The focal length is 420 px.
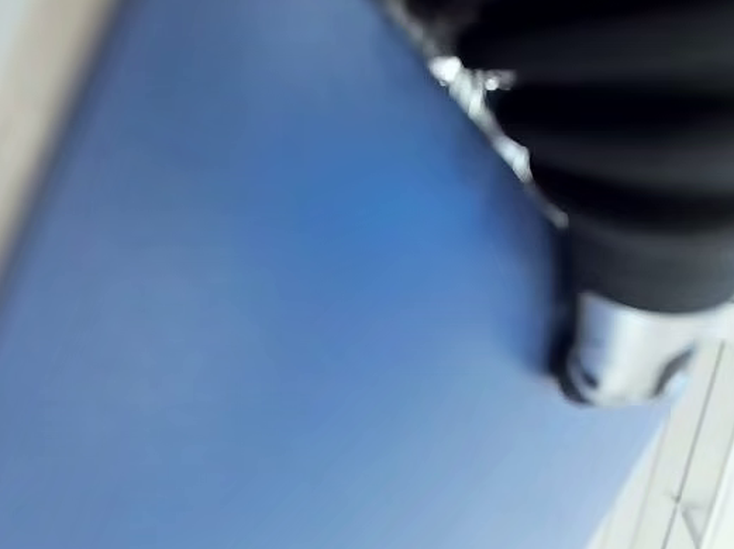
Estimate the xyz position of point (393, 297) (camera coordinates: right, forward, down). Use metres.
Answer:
(0.004, 0.066, 0.004)

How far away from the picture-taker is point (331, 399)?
0.209 ft

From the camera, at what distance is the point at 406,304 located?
0.220 feet

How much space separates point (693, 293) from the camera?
59mm

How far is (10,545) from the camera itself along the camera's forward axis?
0.050 m

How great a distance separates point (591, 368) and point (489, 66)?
59 millimetres

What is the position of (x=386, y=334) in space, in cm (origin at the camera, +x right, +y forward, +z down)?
(0.3, 6.7, 0.9)

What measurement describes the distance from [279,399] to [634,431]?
4.07 inches

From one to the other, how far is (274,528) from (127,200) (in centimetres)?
6.4

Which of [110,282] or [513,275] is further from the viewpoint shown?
[513,275]

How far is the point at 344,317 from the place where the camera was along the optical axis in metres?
0.064

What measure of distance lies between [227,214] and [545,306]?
61 mm

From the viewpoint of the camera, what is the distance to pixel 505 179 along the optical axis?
0.223 ft

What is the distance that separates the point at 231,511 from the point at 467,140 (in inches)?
2.60

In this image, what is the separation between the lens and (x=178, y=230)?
0.051 metres

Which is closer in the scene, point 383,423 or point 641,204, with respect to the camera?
point 641,204

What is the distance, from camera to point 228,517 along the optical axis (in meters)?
0.063

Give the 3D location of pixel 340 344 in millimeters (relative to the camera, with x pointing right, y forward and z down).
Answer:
(-4, 64, 10)

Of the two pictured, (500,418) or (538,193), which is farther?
(500,418)

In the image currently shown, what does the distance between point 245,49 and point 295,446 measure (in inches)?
2.01

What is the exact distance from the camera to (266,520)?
0.080 m
